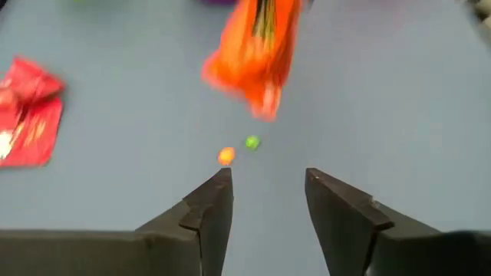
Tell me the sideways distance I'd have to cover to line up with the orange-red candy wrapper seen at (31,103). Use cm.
left by 25.9
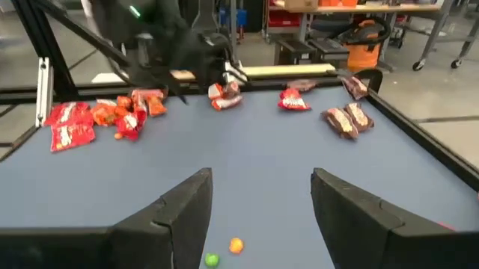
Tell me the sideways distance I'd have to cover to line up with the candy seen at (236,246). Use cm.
left by 1.6
